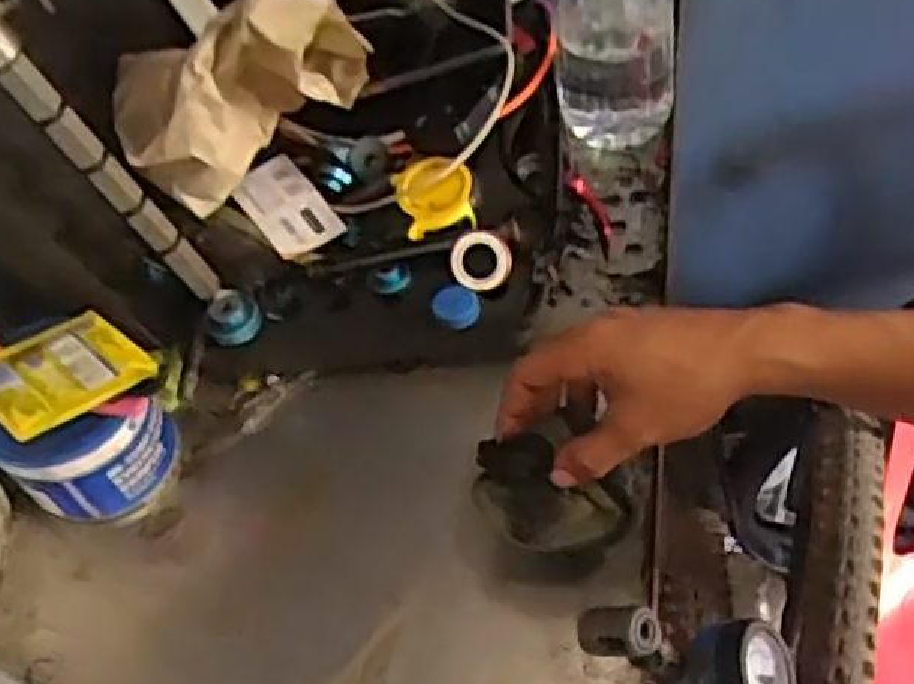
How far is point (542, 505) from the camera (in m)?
0.54
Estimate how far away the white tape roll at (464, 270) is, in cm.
66.9
